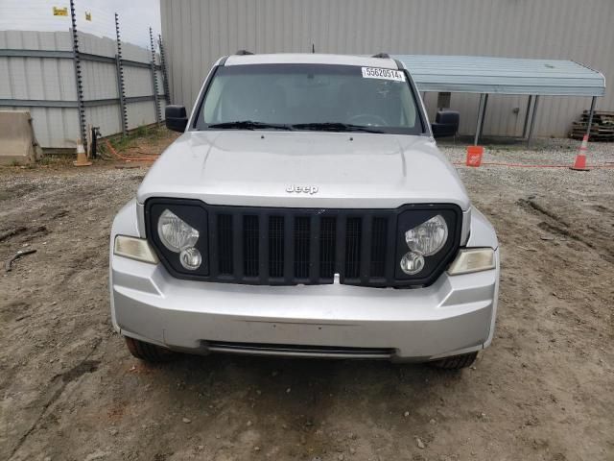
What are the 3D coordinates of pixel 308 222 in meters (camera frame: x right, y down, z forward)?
(0.01, -0.04, 2.46)

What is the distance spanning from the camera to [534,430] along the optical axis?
8.82 ft

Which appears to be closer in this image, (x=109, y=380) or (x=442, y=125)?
(x=109, y=380)

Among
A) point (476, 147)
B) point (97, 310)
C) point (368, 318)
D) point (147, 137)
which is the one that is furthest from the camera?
point (147, 137)

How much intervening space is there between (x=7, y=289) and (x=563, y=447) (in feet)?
14.2

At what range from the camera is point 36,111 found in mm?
10539

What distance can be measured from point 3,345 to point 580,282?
4.94 meters

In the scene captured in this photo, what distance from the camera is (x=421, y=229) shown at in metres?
2.52

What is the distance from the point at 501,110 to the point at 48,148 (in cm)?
1527

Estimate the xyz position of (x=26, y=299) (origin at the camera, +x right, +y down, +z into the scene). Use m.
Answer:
(-2.33, 0.57, 4.11)

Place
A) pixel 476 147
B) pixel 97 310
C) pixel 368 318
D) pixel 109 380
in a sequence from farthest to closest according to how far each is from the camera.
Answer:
pixel 476 147, pixel 97 310, pixel 109 380, pixel 368 318

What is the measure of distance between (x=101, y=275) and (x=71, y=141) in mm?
7352

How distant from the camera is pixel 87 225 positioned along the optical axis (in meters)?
6.22

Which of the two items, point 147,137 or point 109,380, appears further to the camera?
point 147,137

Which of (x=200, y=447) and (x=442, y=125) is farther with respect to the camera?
(x=442, y=125)

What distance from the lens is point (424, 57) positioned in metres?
16.3

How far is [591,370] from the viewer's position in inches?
129

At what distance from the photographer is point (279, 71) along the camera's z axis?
4.03 m

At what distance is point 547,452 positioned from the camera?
253 centimetres

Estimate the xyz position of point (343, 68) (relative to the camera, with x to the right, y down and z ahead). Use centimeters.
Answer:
(30, -132, 405)

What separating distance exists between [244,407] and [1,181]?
7825mm

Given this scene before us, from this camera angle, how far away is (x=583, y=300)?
440 centimetres

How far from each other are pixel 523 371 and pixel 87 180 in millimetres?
8095
